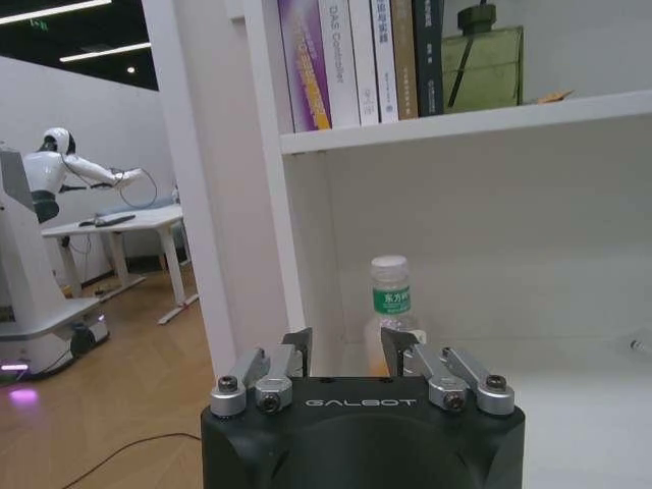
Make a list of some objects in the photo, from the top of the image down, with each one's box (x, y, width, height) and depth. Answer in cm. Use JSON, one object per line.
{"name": "white book", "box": [319, 0, 41, 128], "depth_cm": 40.8}
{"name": "white book", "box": [349, 0, 30, 126], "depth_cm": 41.5}
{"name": "white book", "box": [371, 0, 27, 123], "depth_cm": 40.8}
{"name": "purple book", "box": [278, 0, 53, 132], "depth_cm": 41.7}
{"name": "brown book", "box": [391, 0, 28, 120], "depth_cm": 39.3}
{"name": "black book", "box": [414, 0, 30, 117], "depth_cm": 40.7}
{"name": "green container", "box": [442, 5, 82, 108], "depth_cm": 44.8}
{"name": "white desk", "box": [42, 205, 157, 119], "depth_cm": 297.6}
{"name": "clear plastic bottle", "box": [365, 256, 57, 120], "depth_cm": 42.8}

